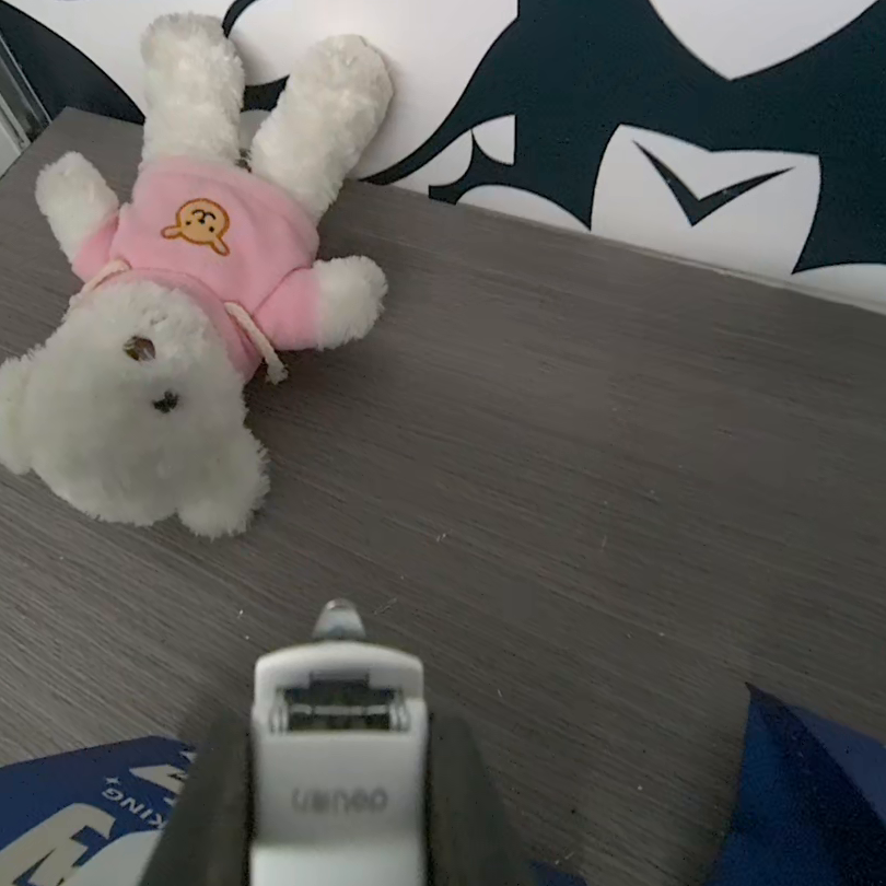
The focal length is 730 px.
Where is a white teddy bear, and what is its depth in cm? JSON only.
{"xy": [117, 408], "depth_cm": 36.4}
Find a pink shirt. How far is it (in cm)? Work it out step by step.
Pixel: (212, 235)
Opposite edges: (128, 203), (318, 314)
Apparent size = √((318 - 128)² + (314 - 203)²) = 220 px
Actual size ≈ 13.0 cm
Depth = focal length × actual size / apparent size = 730 × 13.0 / 220 = 43.1 cm
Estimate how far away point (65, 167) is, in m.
0.436
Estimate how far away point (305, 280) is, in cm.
42.6
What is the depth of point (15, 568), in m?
0.431
